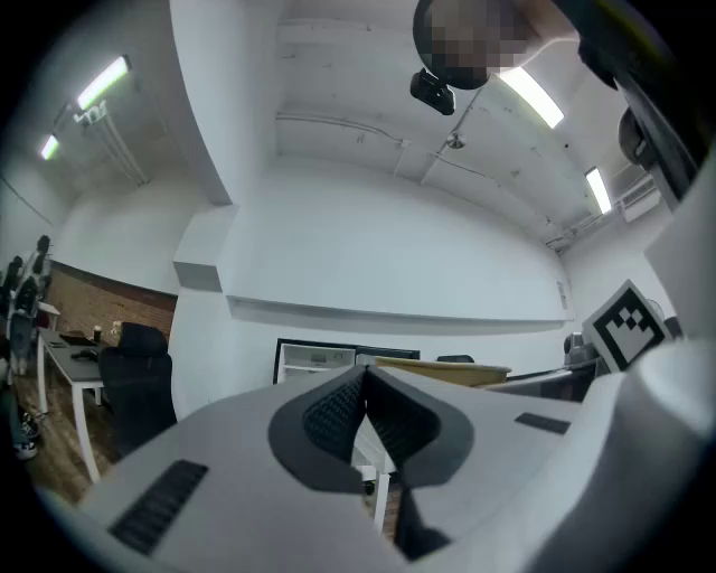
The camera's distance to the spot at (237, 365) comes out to 1.0 meters.
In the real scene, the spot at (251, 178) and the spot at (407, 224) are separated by 1.5 meters, point to point.
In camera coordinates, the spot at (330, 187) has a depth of 1.5 meters.
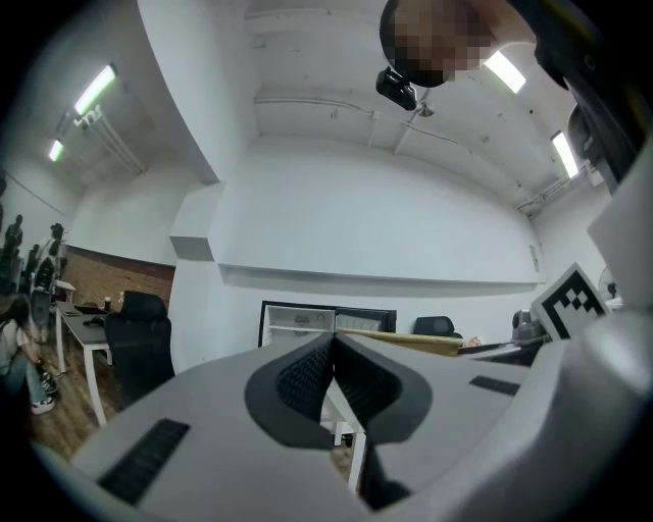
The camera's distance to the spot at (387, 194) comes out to 1.4 meters.
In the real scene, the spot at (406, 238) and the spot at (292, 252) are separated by 1.0 meters, point to point.
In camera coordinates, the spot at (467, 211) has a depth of 1.6 meters.
